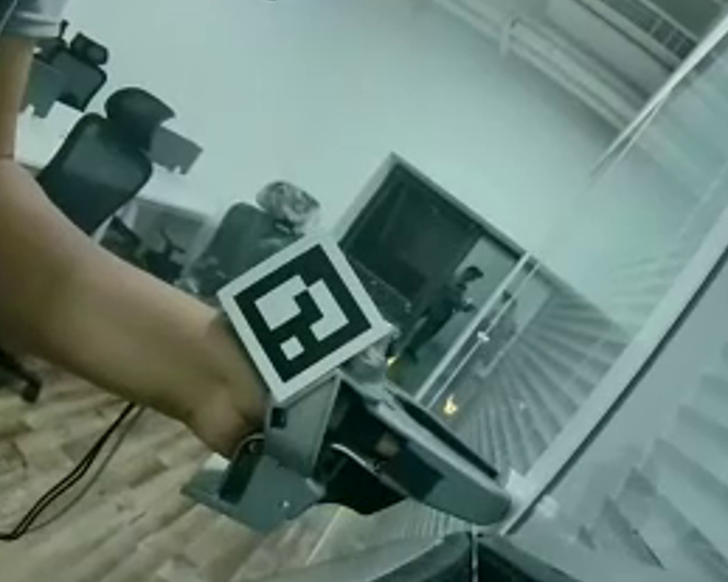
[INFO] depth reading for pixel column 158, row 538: 4.5 feet
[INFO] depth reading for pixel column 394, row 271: 10.8 feet
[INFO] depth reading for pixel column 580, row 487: 0.7 feet
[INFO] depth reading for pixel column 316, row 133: 10.6 feet
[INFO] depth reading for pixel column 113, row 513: 4.5 feet
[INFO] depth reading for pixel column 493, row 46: 9.4 feet
